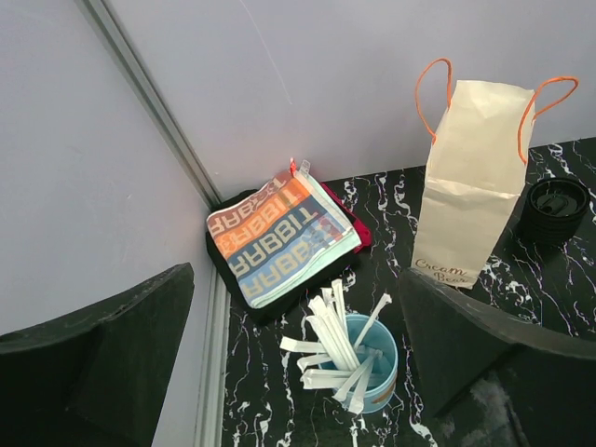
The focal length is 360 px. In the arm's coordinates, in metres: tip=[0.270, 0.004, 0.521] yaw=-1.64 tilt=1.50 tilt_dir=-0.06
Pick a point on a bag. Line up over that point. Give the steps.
Bag: pixel (475, 177)
Going straight down, the gripper lands at: (352, 410)
Error right in the picture ≈ 0.181 m
Error up in the picture ≈ 0.251 m
Picture right, in the arm's axes = (cos(yaw), sin(yaw)) = (cos(-1.64), sin(-1.64)) = (-0.069, -0.998)
Picture up, in the arm's axes = (-sin(yaw), cos(yaw)) = (0.998, -0.069)
Move = error right · picture right + error up · picture up = 0.181 · (-0.069, -0.998) + 0.251 · (0.998, -0.069) = (0.238, -0.198) m
Goal = tip + move = (0.270, 0.004) + (0.238, -0.198) = (0.508, -0.194) m
Length of the move = √(0.238² + (-0.198)²) = 0.310 m
Lined up to begin with (within 0.02 m)? 0.310 ≥ 0.02, so no
